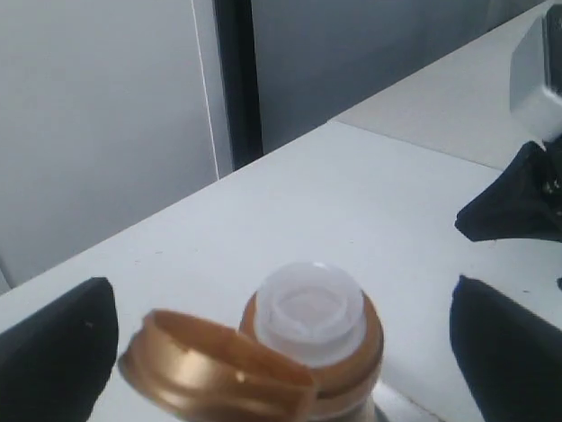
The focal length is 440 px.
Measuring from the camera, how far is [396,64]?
1.433 meters

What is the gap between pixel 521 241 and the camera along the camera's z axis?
19.60 inches

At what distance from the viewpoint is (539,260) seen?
0.473 meters

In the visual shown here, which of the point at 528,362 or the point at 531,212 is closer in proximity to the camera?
the point at 528,362

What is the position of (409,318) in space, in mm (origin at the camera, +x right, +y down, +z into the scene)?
(120, 100, 420)

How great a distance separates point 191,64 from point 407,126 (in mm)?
469

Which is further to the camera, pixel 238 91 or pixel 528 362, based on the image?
pixel 238 91

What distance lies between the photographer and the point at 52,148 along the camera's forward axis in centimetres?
81.1

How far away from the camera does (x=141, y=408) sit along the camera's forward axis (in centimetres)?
36.8

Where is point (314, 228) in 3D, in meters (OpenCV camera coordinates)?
(0.041, 0.022, 0.541)

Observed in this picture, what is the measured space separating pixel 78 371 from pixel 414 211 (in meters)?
0.505

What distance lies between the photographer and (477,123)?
75.3 cm

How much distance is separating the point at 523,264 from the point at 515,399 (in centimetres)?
42.8

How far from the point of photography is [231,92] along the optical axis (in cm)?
99.5

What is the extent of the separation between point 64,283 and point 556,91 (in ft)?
1.564

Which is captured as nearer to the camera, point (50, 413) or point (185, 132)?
point (50, 413)

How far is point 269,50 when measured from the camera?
1008 millimetres
